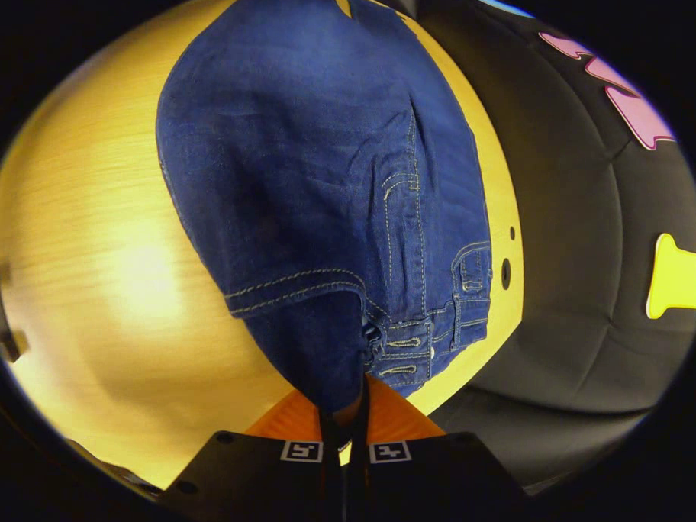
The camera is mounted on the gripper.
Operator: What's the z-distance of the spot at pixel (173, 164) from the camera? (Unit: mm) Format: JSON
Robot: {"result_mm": 84}
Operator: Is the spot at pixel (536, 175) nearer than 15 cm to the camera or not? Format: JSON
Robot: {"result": false}
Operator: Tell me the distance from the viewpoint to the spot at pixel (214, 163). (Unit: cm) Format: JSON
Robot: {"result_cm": 9.7}
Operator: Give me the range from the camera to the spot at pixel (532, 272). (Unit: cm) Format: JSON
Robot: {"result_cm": 45.0}
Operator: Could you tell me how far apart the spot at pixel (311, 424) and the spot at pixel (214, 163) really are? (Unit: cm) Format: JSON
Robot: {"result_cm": 13.8}
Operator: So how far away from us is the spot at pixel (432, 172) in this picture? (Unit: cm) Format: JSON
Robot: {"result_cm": 20.5}
